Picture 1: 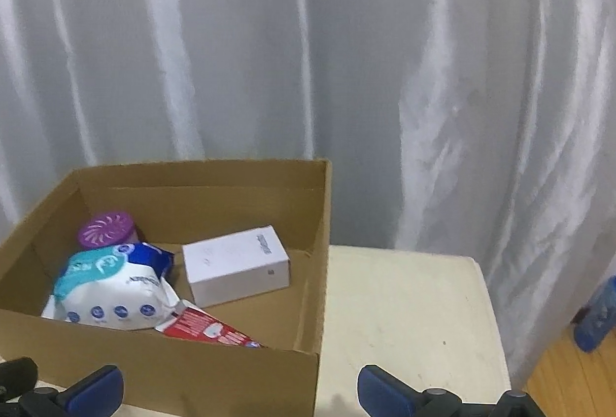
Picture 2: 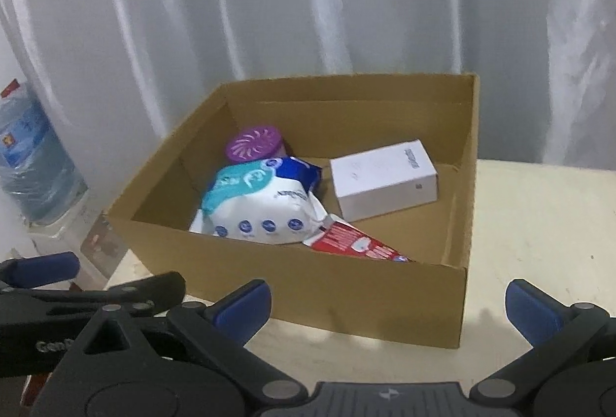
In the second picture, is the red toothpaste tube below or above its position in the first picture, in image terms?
above

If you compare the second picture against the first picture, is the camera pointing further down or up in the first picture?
up

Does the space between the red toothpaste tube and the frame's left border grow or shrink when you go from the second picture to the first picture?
shrink

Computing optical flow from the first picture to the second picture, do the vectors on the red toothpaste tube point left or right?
right

